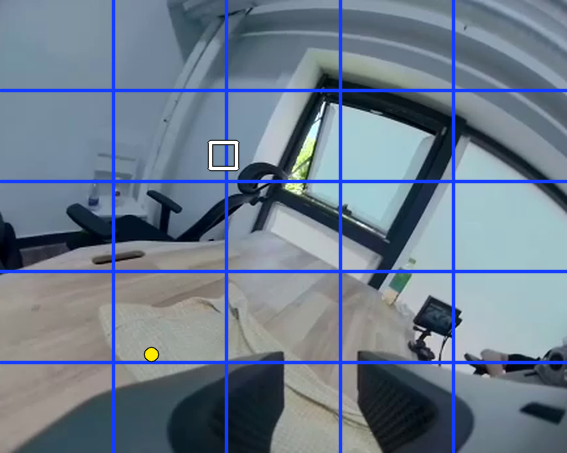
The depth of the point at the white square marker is 128.1cm.
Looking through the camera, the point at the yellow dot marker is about 20.7cm away.
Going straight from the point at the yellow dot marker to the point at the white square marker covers 126.1cm.
